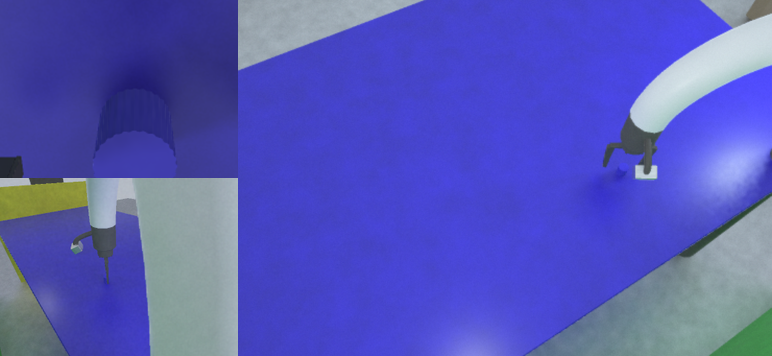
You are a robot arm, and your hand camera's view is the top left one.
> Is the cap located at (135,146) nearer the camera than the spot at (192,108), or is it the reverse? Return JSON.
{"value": "cap located at (135,146)"}
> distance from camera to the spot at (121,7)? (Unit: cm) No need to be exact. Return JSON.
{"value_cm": 14}
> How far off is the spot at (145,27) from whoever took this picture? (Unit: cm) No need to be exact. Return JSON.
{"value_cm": 14}
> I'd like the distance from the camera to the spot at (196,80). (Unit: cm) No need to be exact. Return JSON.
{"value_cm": 15}
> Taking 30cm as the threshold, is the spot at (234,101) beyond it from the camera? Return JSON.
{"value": false}
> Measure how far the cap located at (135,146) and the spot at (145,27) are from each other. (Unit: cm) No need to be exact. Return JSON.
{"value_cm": 4}
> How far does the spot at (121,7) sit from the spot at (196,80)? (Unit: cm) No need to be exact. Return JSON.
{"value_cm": 3}
